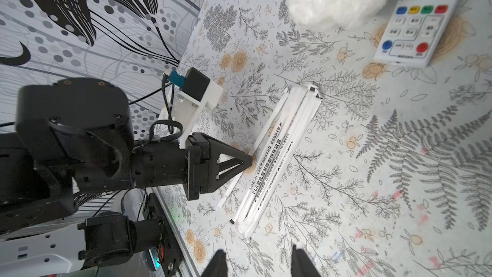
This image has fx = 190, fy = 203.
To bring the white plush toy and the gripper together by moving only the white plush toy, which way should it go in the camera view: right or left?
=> left
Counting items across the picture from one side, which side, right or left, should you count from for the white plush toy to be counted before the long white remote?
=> left
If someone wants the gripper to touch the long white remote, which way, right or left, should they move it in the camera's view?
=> right
